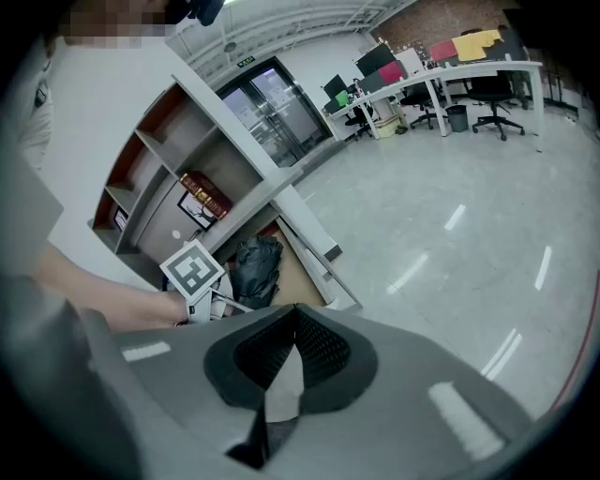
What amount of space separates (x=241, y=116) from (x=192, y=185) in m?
3.19

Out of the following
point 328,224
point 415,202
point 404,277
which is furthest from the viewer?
point 328,224

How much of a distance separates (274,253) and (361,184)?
60.95 inches

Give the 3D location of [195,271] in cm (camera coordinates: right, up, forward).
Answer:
(-13.2, -4.7, 16.0)

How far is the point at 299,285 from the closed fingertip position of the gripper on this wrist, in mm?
221

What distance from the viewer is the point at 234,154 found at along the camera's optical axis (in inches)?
22.60

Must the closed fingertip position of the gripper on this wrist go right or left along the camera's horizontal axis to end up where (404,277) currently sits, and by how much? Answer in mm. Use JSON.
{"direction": "right", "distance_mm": 578}

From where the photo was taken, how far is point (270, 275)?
25.8 centimetres

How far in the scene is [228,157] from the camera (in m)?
0.57

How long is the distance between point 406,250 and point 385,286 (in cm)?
25.0

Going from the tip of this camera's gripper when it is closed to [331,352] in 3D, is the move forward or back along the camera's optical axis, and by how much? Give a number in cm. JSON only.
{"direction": "back", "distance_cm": 4.8}

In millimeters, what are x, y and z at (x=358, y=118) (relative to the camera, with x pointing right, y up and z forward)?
(1324, 2483, 2333)

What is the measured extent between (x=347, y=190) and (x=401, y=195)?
2.152 feet

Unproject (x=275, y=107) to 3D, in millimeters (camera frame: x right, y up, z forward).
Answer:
(-461, 2850, 2471)

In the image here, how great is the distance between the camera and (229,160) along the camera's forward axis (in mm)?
581

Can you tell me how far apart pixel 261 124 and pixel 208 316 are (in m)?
3.60

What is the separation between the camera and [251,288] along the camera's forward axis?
227 millimetres

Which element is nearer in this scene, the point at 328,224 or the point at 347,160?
the point at 328,224

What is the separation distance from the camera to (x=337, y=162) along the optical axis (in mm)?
2438

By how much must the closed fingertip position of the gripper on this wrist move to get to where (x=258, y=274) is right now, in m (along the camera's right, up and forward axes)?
(-0.059, -0.014, 0.132)

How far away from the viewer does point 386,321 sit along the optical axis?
548 mm

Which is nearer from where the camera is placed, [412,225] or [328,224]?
[412,225]

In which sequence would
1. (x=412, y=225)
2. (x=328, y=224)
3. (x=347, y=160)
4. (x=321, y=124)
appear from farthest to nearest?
1. (x=321, y=124)
2. (x=347, y=160)
3. (x=328, y=224)
4. (x=412, y=225)

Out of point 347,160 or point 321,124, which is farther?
point 321,124

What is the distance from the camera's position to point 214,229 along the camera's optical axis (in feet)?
1.59

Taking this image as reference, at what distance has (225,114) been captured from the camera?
0.48 m

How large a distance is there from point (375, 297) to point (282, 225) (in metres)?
0.66
